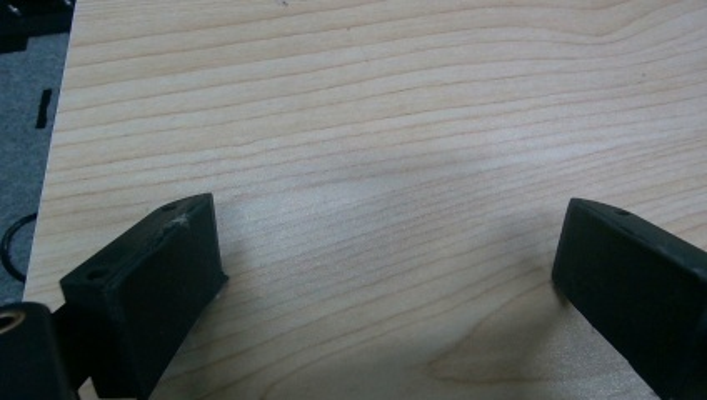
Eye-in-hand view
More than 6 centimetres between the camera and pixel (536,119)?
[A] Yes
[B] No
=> A
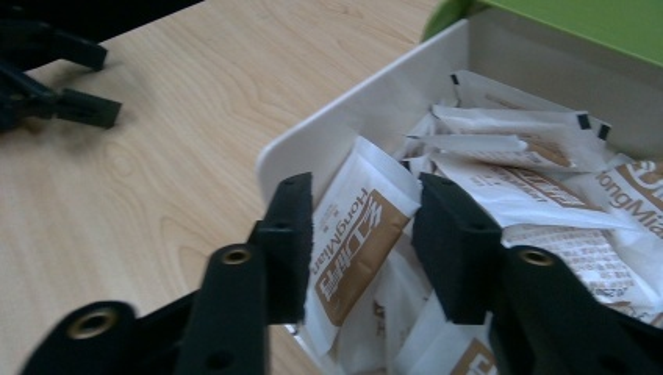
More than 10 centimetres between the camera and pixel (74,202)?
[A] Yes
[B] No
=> A
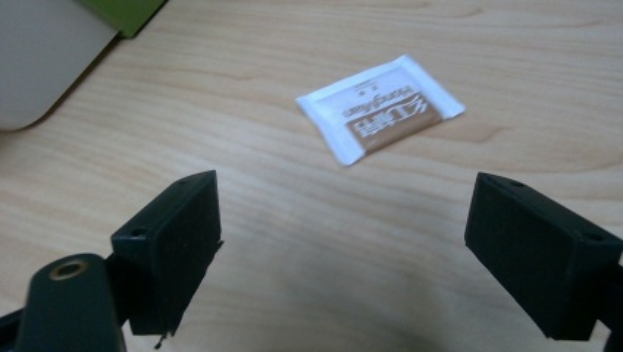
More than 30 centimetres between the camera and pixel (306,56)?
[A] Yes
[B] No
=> B
